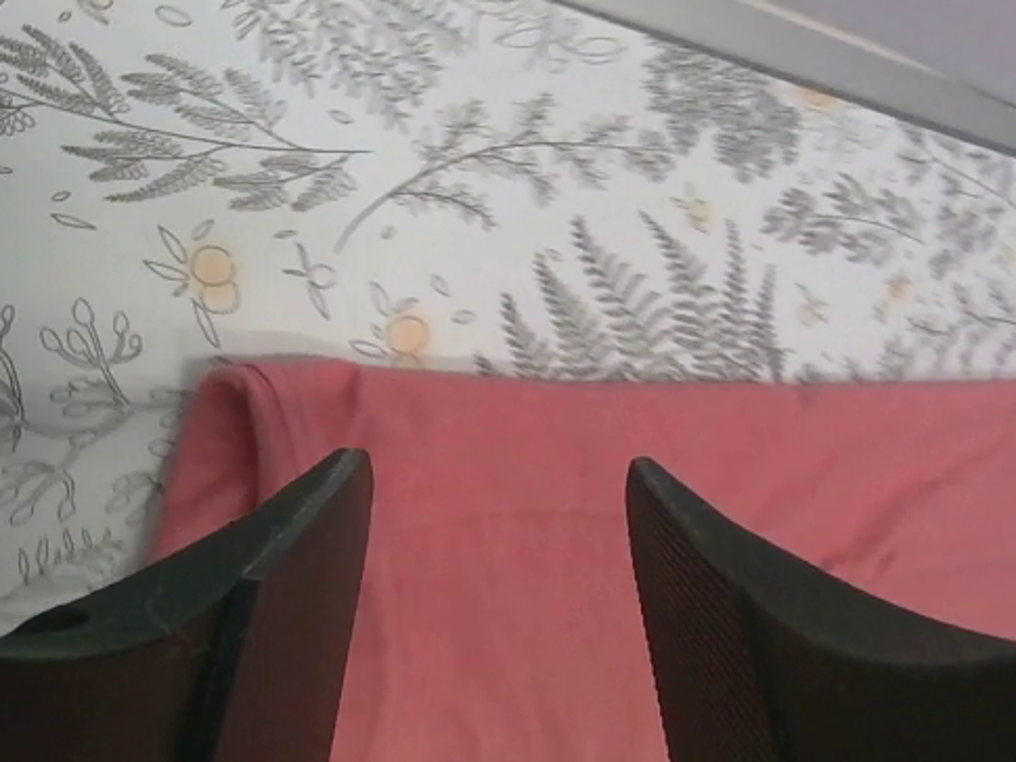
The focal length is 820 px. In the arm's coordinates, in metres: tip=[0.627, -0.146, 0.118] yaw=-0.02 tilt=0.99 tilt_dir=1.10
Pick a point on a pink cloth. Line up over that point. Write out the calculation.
Pink cloth: at (499, 742)
Going straight down, the gripper lands at: (322, 433)
Gap right in the image ≈ 0.062 m
Gap up in the image ≈ -0.103 m
Image right, in the arm's axes = (cos(yaw), sin(yaw)) = (cos(-0.02), sin(-0.02)) = (1.000, -0.020)
Image up, in the arm's axes = (-sin(yaw), cos(yaw)) = (0.020, 1.000)
Move = gap right × image right + gap up × image up = 0.062 × (1.000, -0.020) + (-0.103) × (0.020, 1.000) = (0.060, -0.104) m
New position = tip + move = (0.627, -0.146) + (0.060, -0.104) = (0.687, -0.250) m
Distance to move = √(0.060² + (-0.104)²) = 0.120 m
Lined up already (within 0.02 m)? 0.120 ≥ 0.02, so no
